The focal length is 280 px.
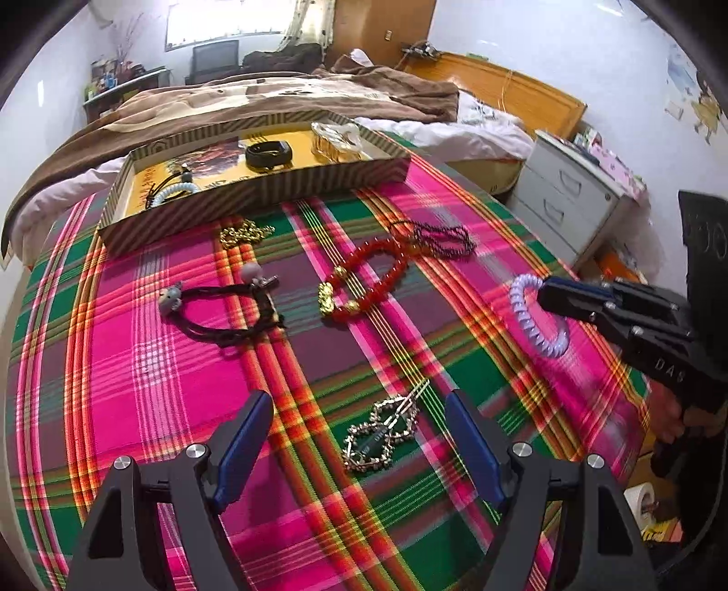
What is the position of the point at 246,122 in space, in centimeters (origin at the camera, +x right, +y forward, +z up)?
(-17.4, 32.3, 29.7)

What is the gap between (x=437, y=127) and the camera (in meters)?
0.725

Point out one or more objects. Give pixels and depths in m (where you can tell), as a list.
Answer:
- hair clip (382, 431): 0.133 m
- red beads (379, 286): 0.185 m
- tray (272, 191): 0.222 m
- black band (269, 154)

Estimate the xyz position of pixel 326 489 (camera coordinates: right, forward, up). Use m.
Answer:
(-0.016, 0.113, -0.081)

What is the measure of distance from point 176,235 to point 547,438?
0.325 m

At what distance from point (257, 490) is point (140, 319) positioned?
13.5 cm

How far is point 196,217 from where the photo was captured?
0.199 metres

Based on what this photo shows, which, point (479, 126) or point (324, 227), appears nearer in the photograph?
point (324, 227)

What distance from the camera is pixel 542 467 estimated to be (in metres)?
0.061

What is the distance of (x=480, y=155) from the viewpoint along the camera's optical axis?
79.6cm

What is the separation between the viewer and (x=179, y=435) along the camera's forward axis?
0.113 meters

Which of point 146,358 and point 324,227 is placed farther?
point 324,227

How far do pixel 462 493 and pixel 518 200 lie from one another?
114.2cm

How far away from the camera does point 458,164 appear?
2.601 feet

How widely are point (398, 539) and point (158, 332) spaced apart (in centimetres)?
18.1

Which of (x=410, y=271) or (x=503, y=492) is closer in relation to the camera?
(x=503, y=492)

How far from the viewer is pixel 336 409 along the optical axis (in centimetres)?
13.9

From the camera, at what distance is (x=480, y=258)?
0.235 meters
